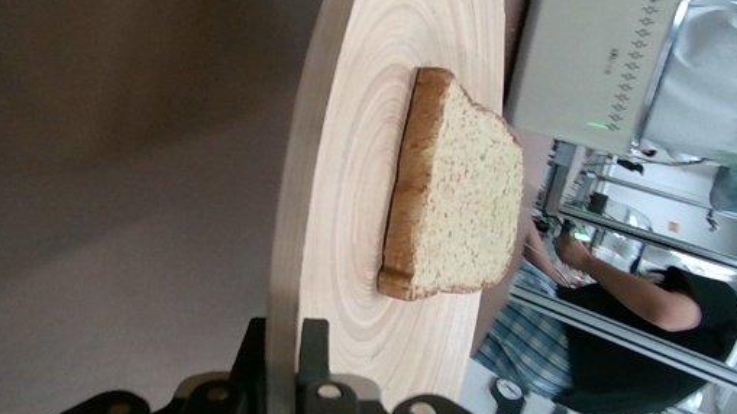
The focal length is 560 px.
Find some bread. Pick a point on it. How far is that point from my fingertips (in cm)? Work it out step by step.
Where the fingertips would meet: at (286, 373), depth ~ 16.4 cm
Bread: at (451, 238), depth ~ 26.9 cm
Forward = object depth - fingertip depth = 26.9 - 16.4 = 10.5 cm
Right of the fingertips ~ 7.2 cm
Down from the fingertips ~ -2.5 cm
Straight-line distance = sqrt(forward**2 + right**2 + down**2) = sqrt(10.5**2 + 7.2**2 + (-2.5)**2) = 13.0 cm
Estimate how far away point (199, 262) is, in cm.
28.4
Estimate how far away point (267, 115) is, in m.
0.297
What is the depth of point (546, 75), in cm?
72.6
